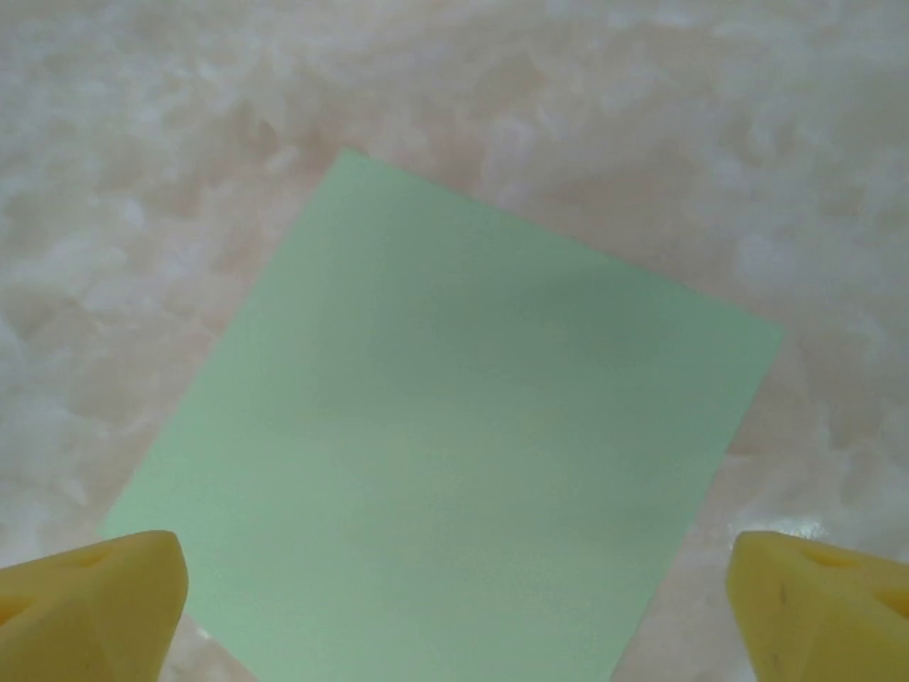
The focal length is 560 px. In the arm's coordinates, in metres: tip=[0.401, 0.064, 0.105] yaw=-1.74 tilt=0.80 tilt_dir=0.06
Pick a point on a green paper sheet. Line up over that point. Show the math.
Green paper sheet: at (433, 465)
Where the gripper would land: (523, 546)
Offset right in the picture ≈ -0.029 m
Offset up in the picture ≈ 0.027 m
Picture right, in the arm's axes = (cos(yaw), sin(yaw)) = (cos(-1.74), sin(-1.74)) = (-0.168, -0.986)
Picture up, in the arm's axes = (-sin(yaw), cos(yaw)) = (0.986, -0.168)
Move = offset right × picture right + offset up × picture up = -0.029 × (-0.168, -0.986) + 0.027 × (0.986, -0.168) = (0.031, 0.024) m
Target = tip + move = (0.401, 0.064) + (0.031, 0.024) = (0.432, 0.088) m
Distance to move = √(0.031² + 0.024²) = 0.039 m
Already lined up (within 0.02 m)? 0.039 ≥ 0.02, so no
